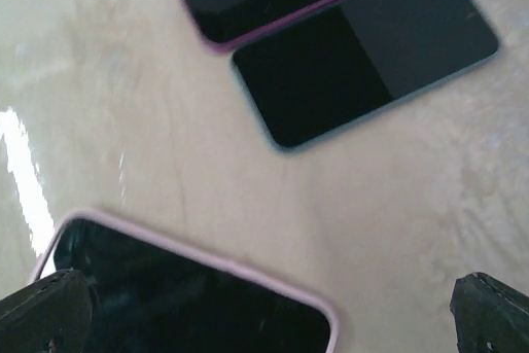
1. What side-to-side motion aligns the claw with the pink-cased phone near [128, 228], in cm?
7.3 centimetres to the left.
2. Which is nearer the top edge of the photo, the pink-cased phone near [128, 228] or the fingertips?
The pink-cased phone near [128, 228] is nearer the top of the photo than the fingertips.
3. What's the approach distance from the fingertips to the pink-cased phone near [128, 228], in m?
Around 0.097 metres forward.
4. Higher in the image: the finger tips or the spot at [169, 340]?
In the image, the finger tips appear higher than the spot at [169, 340].
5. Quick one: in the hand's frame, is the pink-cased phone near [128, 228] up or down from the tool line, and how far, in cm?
It's 5.3 centimetres down.
